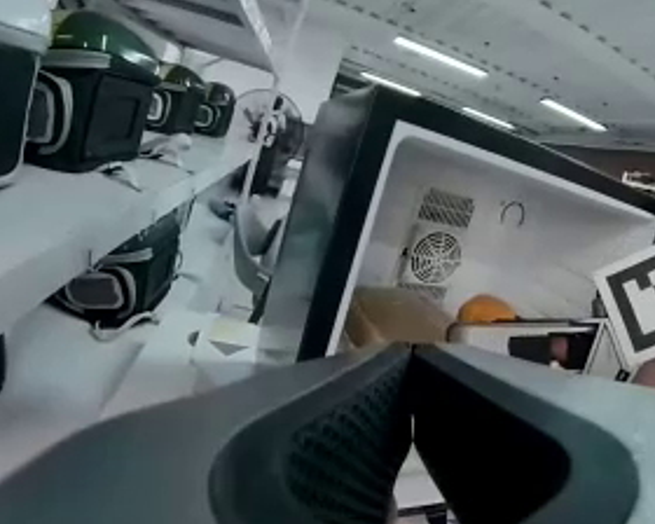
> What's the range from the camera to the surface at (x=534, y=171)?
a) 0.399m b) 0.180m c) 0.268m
c)
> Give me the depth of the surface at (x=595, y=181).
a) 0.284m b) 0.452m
a)
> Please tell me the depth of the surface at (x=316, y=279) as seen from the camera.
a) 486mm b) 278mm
b)
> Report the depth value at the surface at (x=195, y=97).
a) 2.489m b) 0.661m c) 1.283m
c)
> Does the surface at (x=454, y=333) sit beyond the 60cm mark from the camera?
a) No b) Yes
a)
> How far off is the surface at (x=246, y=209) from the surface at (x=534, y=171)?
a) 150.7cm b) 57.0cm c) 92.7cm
a)
